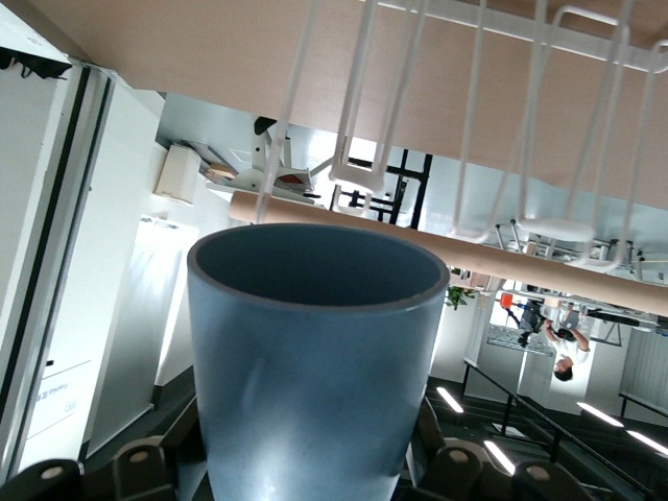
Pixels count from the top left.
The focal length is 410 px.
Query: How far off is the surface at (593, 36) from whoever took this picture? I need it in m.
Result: 0.252 m
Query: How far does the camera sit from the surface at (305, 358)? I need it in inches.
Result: 3.6 in
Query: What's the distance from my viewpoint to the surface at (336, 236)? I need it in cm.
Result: 14.6 cm
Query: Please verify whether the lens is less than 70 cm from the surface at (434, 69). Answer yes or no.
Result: yes
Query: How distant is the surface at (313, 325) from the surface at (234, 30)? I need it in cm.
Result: 34.6 cm
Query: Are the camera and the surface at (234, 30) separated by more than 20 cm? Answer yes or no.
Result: yes
